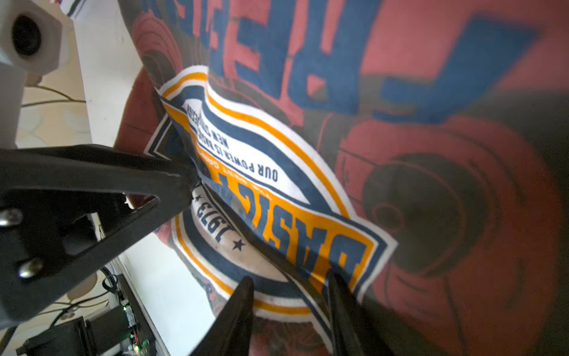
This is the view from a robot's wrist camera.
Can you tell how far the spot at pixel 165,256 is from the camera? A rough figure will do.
10 in
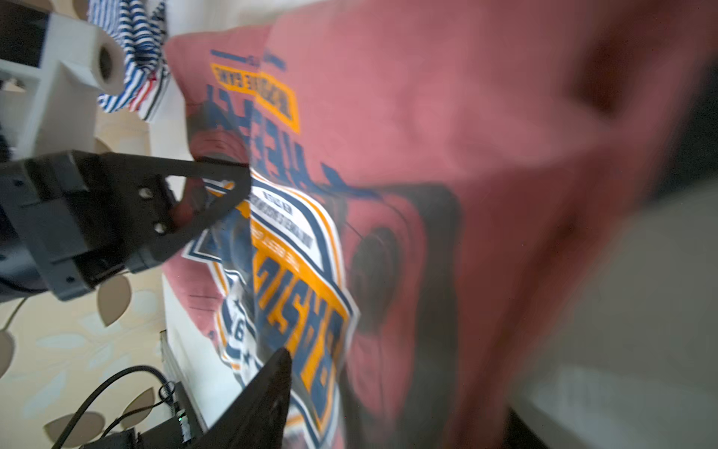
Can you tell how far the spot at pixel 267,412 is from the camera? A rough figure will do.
3 in
